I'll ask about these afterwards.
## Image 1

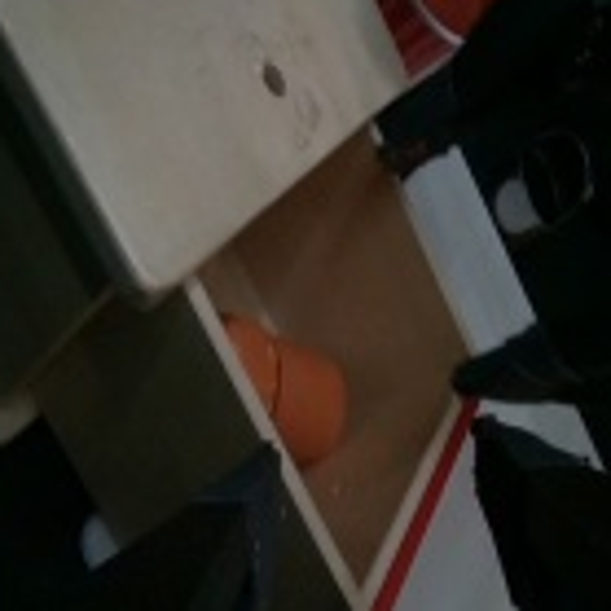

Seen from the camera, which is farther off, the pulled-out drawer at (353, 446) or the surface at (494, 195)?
the surface at (494, 195)
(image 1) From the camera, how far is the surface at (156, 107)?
approx. 6.9 inches
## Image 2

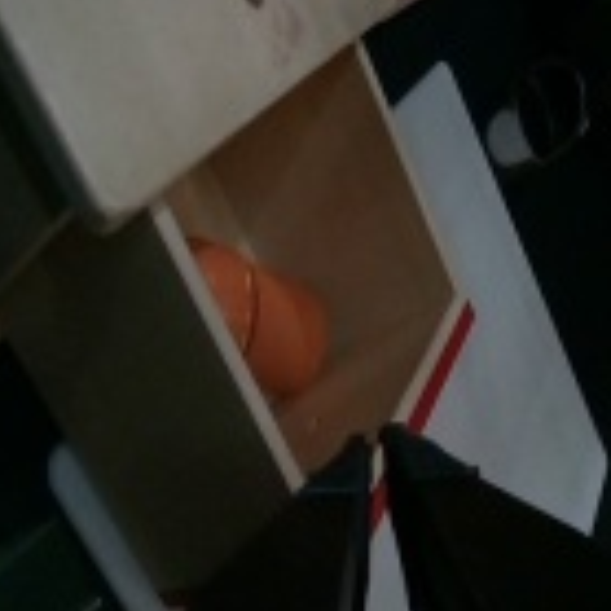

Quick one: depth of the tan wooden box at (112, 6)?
approx. 6.3 inches
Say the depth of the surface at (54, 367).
approx. 8.8 inches
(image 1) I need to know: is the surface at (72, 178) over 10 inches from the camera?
no
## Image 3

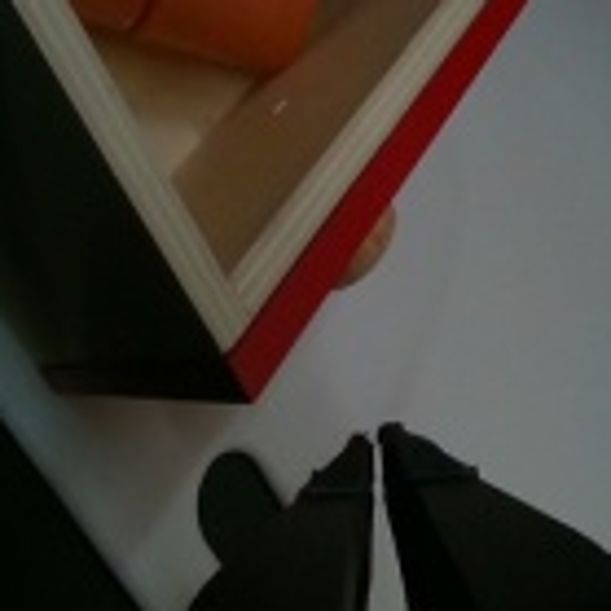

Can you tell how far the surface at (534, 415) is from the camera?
approx. 10.5 inches
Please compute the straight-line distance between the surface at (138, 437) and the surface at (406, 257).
approx. 4.0 inches
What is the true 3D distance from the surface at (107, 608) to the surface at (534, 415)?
approx. 6.7 inches
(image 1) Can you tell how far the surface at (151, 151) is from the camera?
approx. 6.7 inches
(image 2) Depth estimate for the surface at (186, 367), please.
approx. 7.5 inches
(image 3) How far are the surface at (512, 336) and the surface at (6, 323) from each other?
approx. 7.0 inches
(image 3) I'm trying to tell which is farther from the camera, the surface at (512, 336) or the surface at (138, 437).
the surface at (512, 336)
